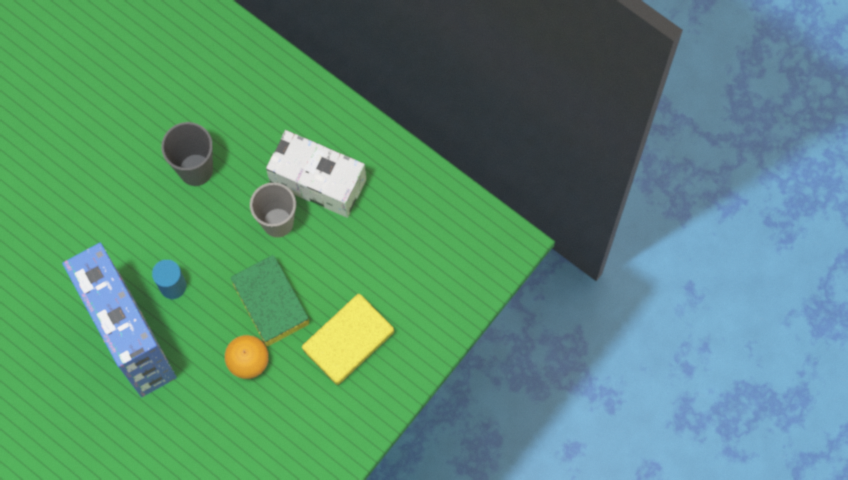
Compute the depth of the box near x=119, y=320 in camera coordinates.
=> Roughly 2.59 m.
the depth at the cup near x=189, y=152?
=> Roughly 2.86 m.
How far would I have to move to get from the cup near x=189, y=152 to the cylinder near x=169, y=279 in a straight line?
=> Roughly 0.22 m.
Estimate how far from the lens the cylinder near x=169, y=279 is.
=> Roughly 2.75 m.
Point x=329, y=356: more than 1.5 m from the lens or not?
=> Yes.
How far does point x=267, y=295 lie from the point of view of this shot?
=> Roughly 2.78 m.
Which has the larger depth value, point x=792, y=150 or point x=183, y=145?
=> Point x=792, y=150.
